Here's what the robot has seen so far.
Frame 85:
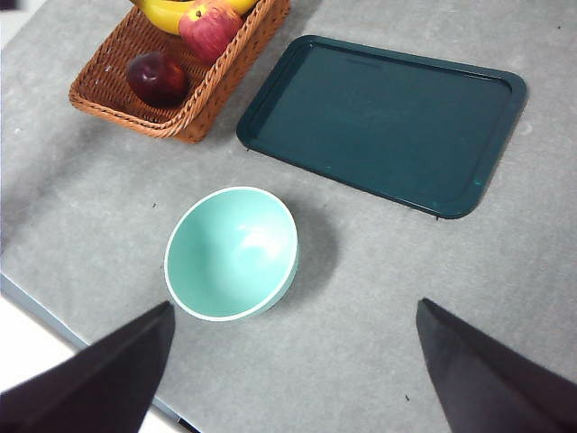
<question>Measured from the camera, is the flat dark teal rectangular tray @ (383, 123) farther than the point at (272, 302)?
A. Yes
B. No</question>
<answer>A</answer>
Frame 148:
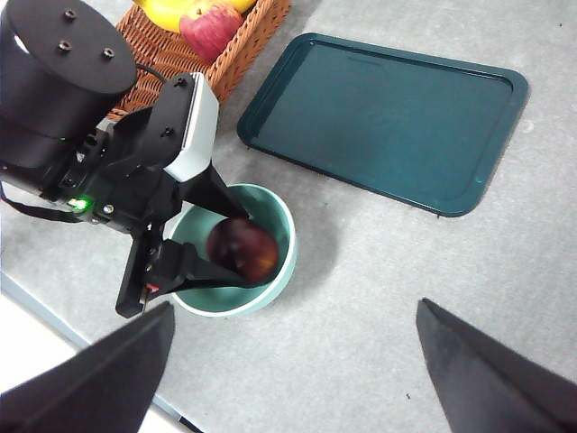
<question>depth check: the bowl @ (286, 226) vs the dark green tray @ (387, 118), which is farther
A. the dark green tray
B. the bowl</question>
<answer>A</answer>
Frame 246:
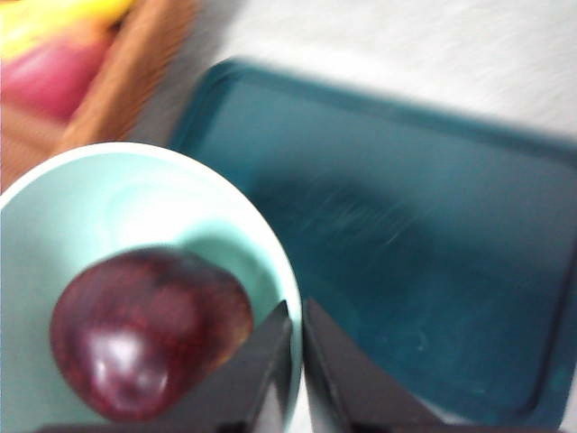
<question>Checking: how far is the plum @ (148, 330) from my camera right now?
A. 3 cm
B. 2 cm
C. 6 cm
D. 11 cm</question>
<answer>D</answer>
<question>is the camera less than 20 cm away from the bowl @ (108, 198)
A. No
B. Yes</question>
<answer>B</answer>
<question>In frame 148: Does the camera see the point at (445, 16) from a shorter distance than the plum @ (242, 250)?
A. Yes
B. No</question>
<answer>B</answer>
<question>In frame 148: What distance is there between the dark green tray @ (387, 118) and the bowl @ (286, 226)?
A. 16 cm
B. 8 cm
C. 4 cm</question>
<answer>A</answer>
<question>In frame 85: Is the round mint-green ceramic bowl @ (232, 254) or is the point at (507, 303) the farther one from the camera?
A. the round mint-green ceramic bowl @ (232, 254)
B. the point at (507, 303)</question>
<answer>A</answer>
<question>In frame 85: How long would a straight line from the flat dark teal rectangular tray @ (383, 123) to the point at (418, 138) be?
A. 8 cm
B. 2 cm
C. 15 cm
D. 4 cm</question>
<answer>D</answer>
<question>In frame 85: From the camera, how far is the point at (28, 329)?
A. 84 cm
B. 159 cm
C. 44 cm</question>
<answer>C</answer>
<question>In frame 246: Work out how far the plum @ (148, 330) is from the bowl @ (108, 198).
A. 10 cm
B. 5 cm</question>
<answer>B</answer>
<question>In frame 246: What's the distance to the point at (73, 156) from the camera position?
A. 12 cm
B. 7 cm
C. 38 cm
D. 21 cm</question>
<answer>A</answer>
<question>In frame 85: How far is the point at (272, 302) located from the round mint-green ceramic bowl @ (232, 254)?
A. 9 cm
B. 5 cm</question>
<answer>A</answer>
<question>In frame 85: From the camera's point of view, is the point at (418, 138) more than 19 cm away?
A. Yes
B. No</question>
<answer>A</answer>
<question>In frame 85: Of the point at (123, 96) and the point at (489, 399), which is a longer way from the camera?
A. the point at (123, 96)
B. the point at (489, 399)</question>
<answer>A</answer>
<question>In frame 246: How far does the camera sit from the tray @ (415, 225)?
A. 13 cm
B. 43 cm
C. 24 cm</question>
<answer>C</answer>
